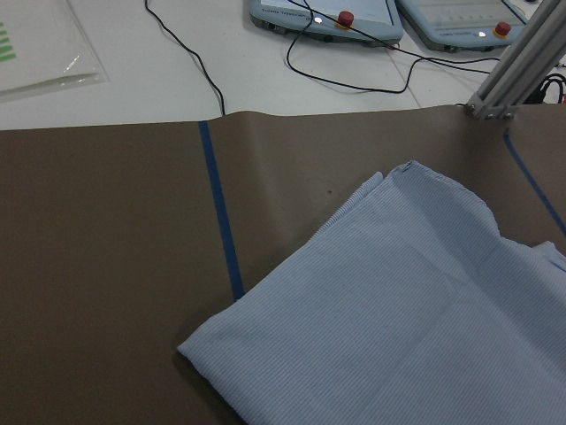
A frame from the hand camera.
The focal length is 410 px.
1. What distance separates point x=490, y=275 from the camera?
I'd estimate 0.429 m.
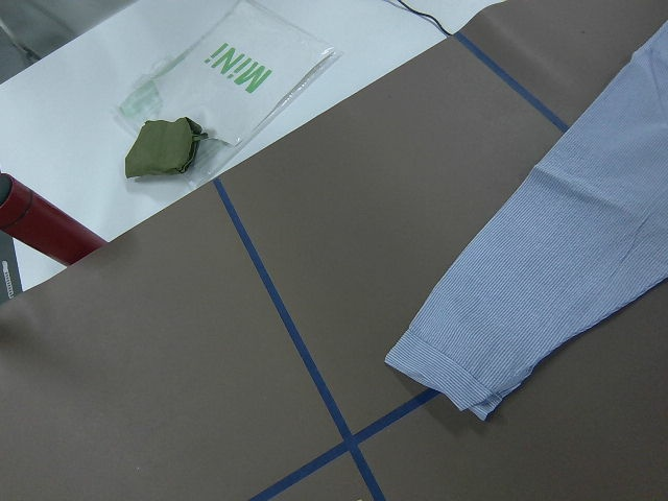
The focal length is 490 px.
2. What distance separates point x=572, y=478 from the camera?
I'd estimate 0.431 m.
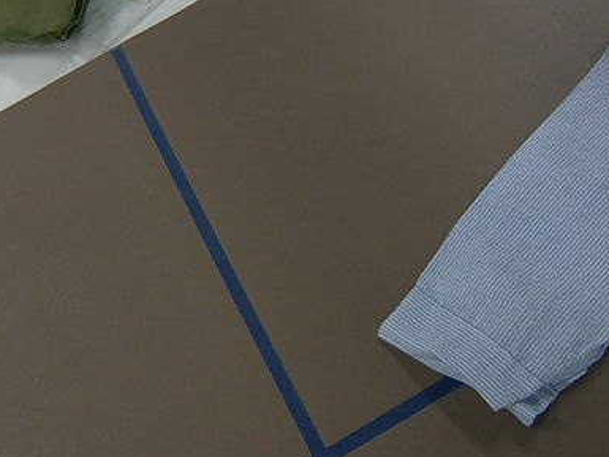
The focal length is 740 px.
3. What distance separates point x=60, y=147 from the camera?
I'd estimate 0.626 m.
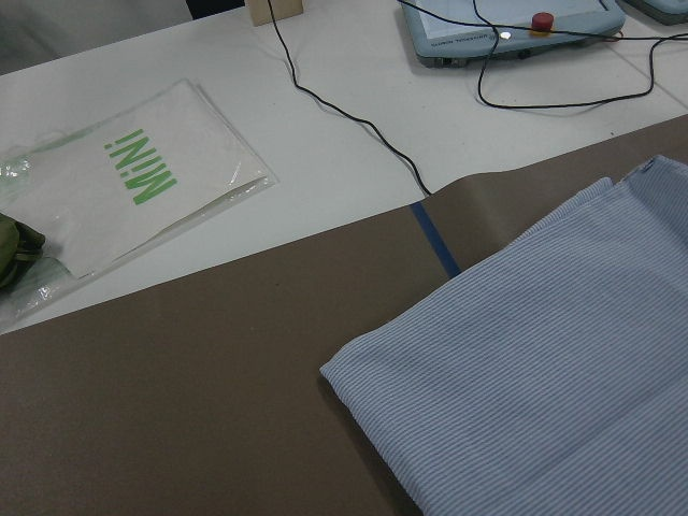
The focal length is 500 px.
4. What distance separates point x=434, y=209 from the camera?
I'd estimate 0.431 m.
